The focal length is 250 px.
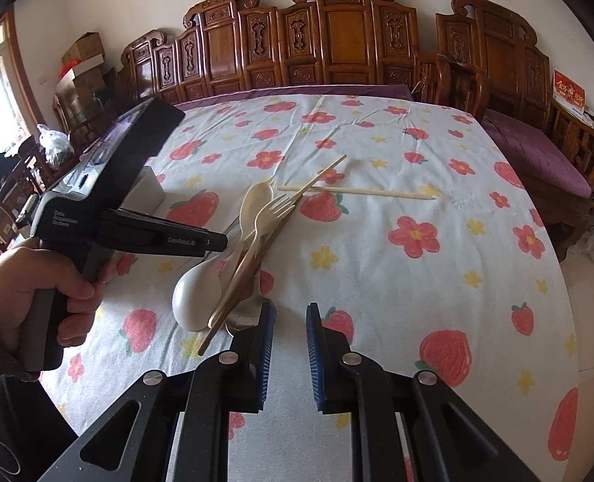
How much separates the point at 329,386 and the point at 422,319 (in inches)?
5.67

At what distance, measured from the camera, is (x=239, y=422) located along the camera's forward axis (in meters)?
0.141

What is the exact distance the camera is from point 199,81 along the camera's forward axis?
121.8 centimetres

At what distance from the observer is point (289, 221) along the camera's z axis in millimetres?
269

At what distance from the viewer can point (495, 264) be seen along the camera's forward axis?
7.69 inches

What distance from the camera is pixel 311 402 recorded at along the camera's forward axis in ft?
0.485

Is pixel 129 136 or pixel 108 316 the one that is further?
pixel 108 316

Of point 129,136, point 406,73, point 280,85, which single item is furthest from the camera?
point 280,85

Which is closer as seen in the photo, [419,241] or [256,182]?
[419,241]

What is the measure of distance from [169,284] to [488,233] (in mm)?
359

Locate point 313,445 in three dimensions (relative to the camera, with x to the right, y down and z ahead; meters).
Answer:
(0.013, 0.140, 0.126)

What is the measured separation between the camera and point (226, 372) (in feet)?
0.225

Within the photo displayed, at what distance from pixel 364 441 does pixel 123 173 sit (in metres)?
0.165

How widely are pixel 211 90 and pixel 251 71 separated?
300 millimetres

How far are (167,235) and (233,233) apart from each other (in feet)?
0.424

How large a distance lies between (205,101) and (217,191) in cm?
116.1

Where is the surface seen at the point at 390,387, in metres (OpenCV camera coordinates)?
(0.032, 0.048, 0.067)

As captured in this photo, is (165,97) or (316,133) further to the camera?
(165,97)

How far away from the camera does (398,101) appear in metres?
0.510

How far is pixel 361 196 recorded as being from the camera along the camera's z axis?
0.928ft

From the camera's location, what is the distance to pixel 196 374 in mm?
65

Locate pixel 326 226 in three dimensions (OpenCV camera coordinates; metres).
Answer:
(0.031, -0.015, 0.256)

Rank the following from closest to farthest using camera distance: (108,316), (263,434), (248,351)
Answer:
(248,351)
(263,434)
(108,316)
